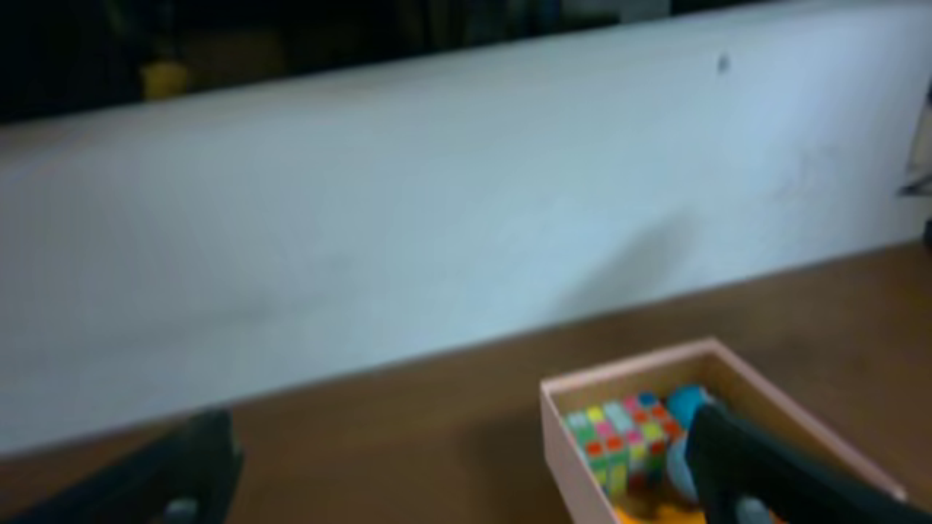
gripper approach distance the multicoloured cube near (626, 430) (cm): 25.2
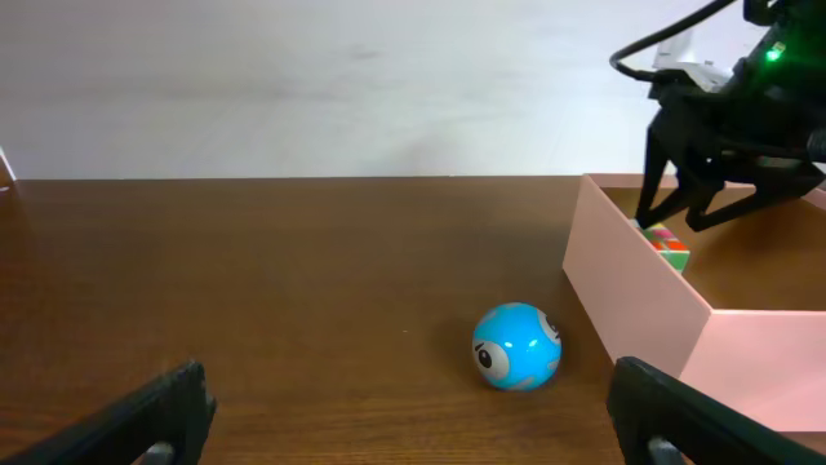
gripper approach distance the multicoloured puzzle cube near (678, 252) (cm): 23.1
